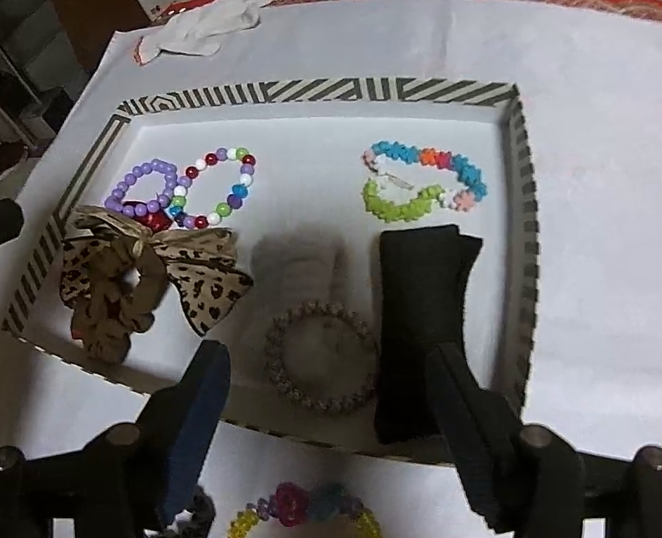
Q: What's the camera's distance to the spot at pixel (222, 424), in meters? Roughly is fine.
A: 0.22 meters
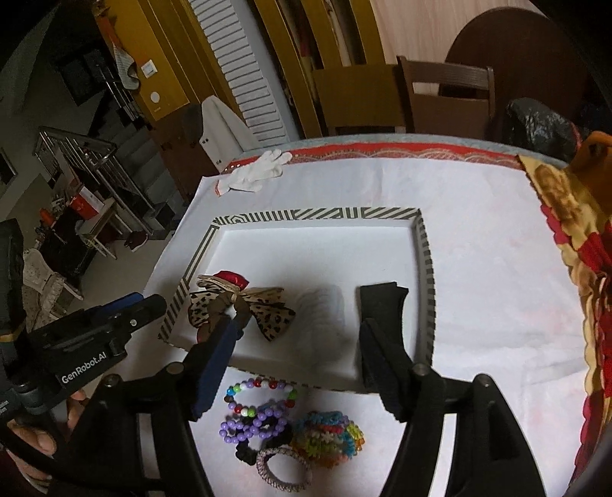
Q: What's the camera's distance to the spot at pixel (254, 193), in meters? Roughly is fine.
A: 0.47 meters
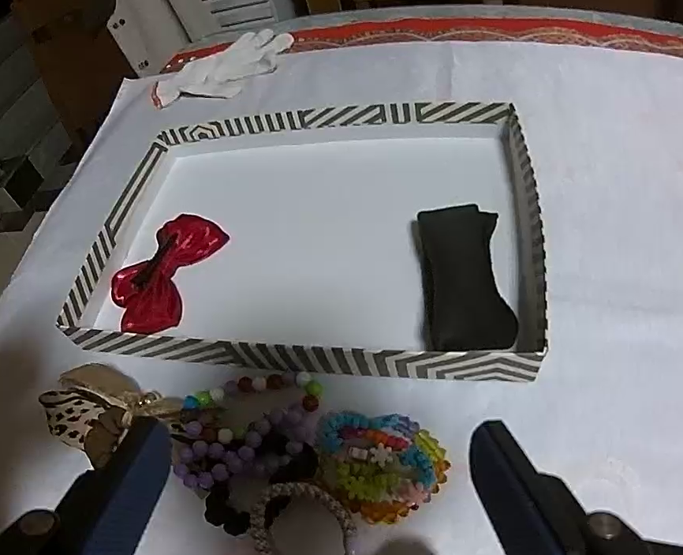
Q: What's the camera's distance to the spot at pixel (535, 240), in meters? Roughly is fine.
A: 0.28 meters
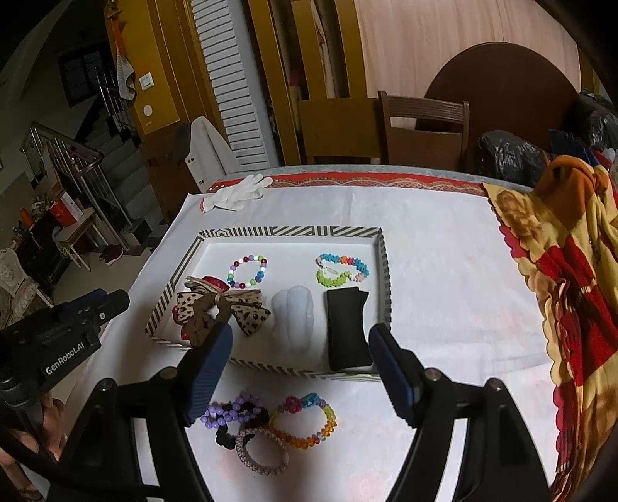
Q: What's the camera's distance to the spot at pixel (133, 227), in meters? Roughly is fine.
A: 1.87 meters
